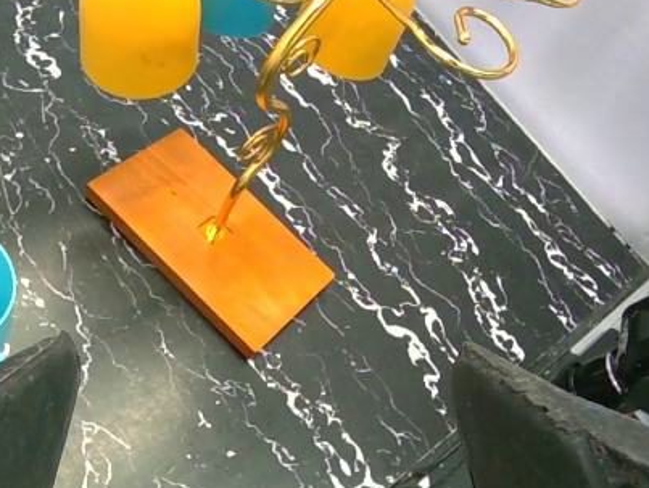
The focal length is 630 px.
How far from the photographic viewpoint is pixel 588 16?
2.658ft

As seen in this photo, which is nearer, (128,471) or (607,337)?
(128,471)

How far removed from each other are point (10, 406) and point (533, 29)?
884mm

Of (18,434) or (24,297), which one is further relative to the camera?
(24,297)

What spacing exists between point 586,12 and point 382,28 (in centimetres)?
45.4

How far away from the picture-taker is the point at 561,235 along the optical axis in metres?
0.793

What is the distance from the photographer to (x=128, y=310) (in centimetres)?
51.8

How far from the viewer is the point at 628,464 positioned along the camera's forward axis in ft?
0.259

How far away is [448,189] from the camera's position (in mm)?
755

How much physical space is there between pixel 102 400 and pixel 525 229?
527 millimetres

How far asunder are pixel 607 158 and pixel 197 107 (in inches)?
21.13

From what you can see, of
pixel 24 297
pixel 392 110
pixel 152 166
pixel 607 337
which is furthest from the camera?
pixel 392 110

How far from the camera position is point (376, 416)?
1.844 feet

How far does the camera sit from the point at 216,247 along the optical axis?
22.02 inches

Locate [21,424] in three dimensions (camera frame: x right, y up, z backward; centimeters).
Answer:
(-5.6, -3.3, -11.1)

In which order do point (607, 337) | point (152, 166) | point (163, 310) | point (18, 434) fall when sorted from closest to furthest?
point (18, 434) → point (163, 310) → point (152, 166) → point (607, 337)

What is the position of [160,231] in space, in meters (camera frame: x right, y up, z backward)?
(-0.144, 0.011, -0.545)

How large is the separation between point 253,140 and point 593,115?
0.558 m

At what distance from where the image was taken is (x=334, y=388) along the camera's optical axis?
0.559 metres

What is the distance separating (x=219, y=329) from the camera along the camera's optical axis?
0.537 metres

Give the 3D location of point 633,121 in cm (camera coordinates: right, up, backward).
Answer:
(37.9, 15.0, -81.5)

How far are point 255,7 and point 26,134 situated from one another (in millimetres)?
256

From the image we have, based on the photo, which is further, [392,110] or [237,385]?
[392,110]
